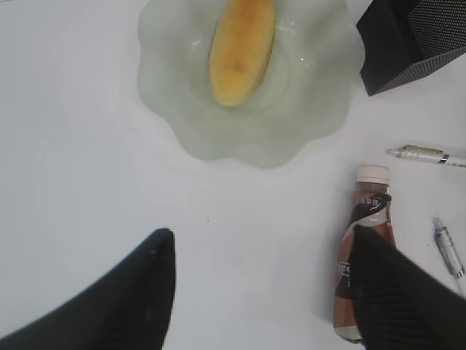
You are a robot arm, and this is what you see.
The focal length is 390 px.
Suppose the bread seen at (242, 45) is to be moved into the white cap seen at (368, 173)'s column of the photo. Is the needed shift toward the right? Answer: Yes.
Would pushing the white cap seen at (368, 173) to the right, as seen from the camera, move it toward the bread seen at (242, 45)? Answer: No.
